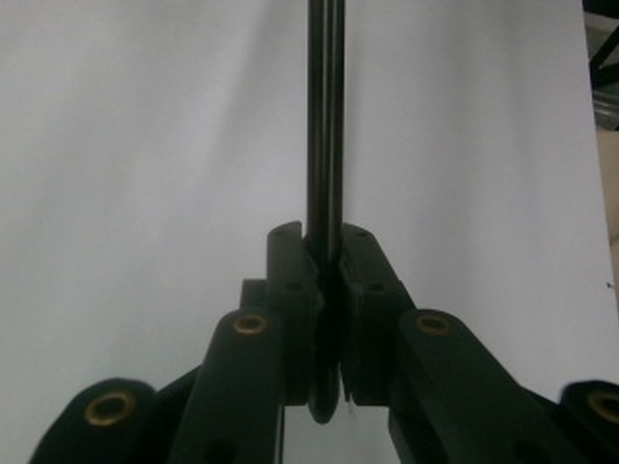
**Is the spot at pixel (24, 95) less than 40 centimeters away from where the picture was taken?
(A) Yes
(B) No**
A

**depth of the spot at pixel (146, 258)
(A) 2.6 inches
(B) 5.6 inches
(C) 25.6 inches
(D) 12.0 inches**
B

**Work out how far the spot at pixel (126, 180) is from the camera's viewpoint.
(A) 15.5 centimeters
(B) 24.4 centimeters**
A

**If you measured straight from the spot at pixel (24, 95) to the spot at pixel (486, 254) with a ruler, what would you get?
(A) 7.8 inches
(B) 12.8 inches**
A

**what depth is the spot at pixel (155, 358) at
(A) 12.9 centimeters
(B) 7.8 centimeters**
A

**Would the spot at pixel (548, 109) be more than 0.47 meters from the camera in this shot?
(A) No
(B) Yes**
A

